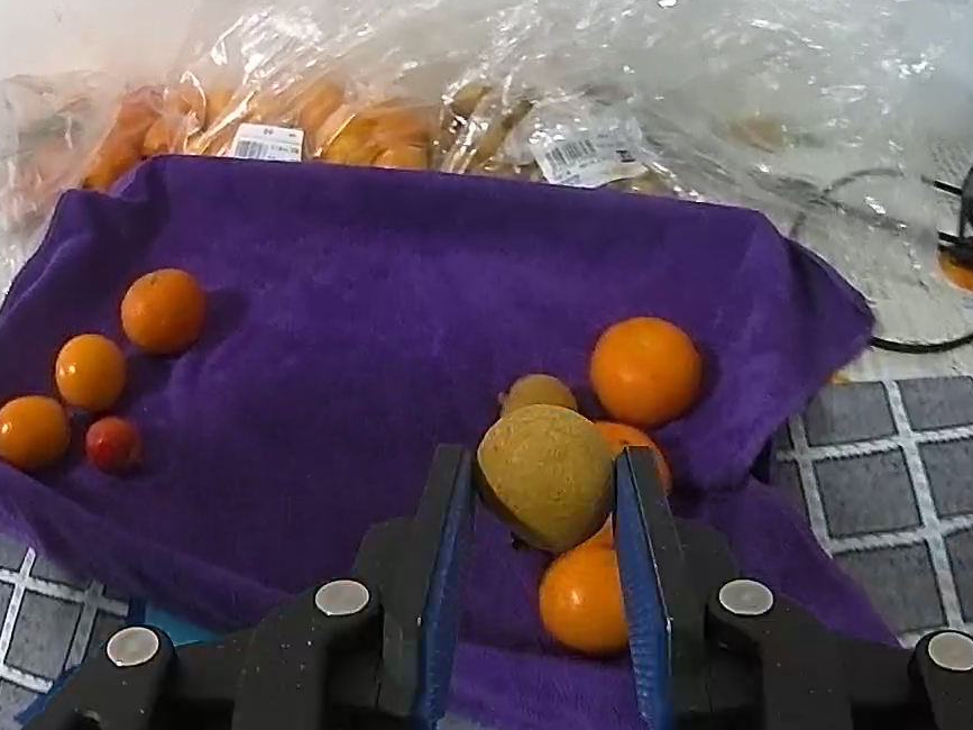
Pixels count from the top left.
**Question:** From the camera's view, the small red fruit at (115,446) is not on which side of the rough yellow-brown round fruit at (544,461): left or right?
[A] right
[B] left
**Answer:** A

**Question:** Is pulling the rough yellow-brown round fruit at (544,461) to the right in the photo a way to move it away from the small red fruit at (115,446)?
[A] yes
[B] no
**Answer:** A

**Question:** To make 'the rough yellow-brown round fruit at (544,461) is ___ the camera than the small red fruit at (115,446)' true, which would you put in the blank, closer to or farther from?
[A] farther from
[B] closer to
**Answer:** B

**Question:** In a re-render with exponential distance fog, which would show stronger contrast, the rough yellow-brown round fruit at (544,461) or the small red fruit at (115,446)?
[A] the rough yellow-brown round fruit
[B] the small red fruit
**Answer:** A

